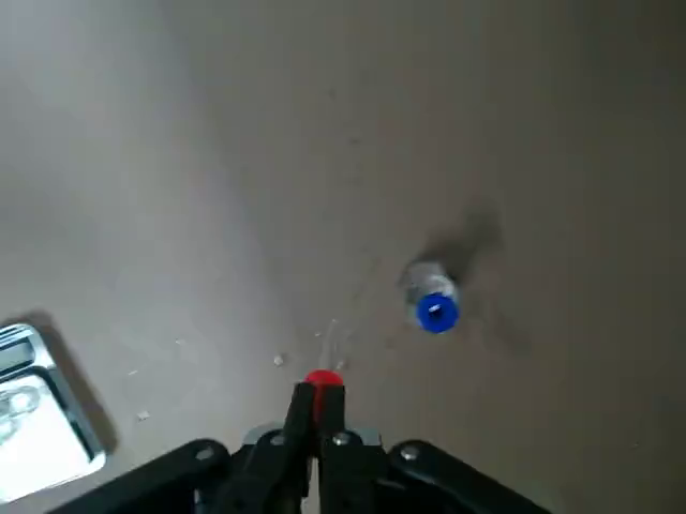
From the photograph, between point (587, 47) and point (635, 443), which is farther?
point (635, 443)

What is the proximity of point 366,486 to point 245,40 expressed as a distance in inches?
17.68

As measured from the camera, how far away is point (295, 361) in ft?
1.623

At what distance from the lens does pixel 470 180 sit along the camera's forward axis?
447 mm

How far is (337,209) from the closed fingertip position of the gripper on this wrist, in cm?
32.1

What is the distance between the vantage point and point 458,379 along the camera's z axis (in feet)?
1.619

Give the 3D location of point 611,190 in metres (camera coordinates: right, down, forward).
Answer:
(0.288, -0.074, 0.445)

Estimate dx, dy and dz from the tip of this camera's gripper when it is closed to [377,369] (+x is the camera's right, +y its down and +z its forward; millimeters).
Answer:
(48, 78, 338)

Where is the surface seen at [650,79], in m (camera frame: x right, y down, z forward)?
(0.313, -0.183, 0.422)

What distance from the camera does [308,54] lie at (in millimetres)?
426

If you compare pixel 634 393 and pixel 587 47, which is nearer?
pixel 587 47

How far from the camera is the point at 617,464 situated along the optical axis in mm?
510

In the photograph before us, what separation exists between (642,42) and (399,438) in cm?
50.7

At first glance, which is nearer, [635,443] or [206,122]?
[206,122]

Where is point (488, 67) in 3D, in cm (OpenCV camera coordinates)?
(14.8, -19.6, 42.4)

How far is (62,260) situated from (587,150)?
0.598 m

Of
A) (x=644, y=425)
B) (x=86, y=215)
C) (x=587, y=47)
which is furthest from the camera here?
(x=644, y=425)

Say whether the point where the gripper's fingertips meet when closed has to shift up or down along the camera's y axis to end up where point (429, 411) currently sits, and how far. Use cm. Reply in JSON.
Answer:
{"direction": "down", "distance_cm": 13.2}

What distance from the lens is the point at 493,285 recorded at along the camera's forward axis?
18.48 inches

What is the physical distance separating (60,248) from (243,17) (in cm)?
33.0

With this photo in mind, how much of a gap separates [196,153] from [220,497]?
1.396 feet

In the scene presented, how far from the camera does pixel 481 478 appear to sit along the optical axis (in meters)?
0.093

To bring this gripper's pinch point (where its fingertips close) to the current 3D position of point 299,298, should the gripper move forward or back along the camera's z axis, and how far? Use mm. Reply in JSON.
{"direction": "forward", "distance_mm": 323}

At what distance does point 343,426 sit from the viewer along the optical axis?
0.382 feet

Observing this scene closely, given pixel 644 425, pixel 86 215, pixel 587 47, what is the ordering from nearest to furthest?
pixel 587 47
pixel 86 215
pixel 644 425

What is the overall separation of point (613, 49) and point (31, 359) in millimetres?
719

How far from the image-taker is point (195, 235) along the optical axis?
46.7cm
